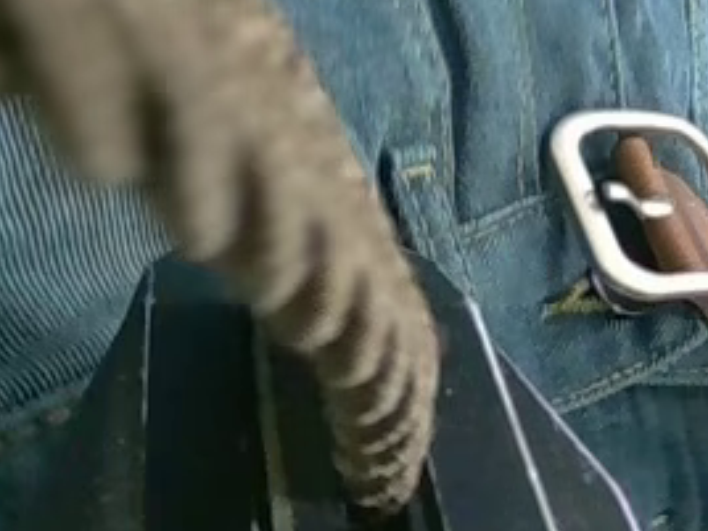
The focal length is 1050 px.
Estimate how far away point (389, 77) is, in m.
0.175
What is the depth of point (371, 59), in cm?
17.3
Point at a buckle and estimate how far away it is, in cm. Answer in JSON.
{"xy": [624, 278], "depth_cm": 18.6}
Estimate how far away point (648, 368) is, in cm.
19.4
